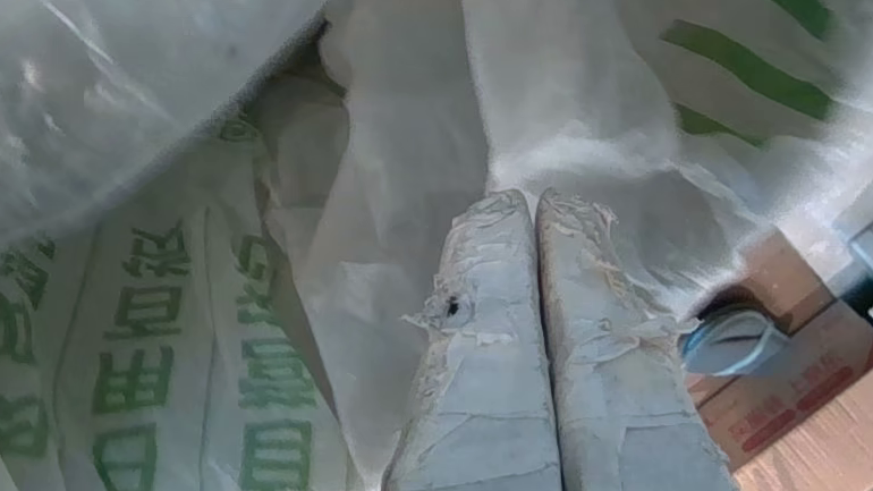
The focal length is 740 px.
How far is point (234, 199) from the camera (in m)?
0.19
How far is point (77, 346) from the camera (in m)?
0.15
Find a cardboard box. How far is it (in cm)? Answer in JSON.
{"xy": [850, 446], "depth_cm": 93.9}
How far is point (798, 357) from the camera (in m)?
1.02
